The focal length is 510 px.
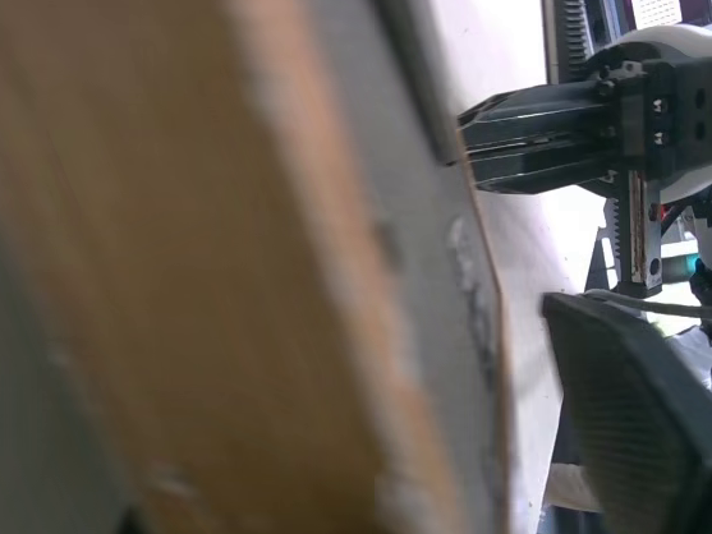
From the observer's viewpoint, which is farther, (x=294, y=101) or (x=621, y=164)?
(x=621, y=164)

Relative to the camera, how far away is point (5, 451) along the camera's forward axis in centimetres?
6.4

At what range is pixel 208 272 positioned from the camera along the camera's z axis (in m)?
0.08

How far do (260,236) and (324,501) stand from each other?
37mm

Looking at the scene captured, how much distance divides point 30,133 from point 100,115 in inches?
0.56

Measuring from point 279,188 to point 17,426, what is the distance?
4.7 centimetres

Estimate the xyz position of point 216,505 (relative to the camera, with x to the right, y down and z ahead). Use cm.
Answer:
(-1.6, 2.8, 5.8)

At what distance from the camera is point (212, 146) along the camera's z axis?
6.7cm

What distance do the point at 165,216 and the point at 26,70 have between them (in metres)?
0.03

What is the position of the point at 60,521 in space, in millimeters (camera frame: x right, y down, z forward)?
(-40, 34, 68)

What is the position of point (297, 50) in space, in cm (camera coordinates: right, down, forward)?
(-0.9, -3.3, 7.7)

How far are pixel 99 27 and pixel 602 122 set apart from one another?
135 millimetres

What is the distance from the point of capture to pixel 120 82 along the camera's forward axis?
0.232 feet

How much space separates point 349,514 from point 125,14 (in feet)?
0.22

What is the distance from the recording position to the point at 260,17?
68 millimetres

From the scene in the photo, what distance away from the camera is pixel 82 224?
0.07 meters

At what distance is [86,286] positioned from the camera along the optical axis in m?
0.07

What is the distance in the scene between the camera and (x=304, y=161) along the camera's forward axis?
0.225ft

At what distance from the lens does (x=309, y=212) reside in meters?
0.07

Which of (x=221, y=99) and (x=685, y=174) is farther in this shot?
(x=685, y=174)
